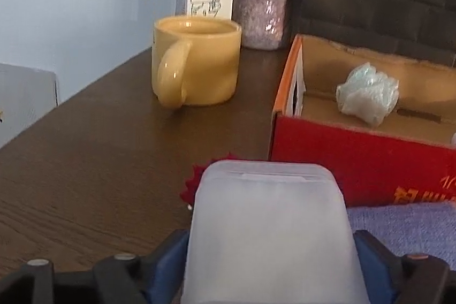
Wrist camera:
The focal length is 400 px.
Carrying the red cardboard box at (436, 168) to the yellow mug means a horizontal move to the left in the frame.
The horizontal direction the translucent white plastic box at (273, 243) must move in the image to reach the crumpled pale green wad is right.
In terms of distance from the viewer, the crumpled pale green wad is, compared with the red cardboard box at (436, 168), farther.
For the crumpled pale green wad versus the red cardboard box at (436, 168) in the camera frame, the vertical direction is up.
